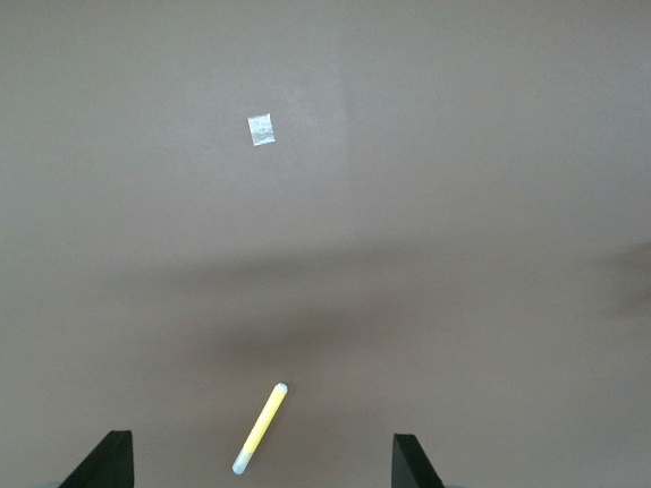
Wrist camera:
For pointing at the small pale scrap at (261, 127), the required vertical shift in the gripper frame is up.
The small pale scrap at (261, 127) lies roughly 37.9 cm from the fingertips.
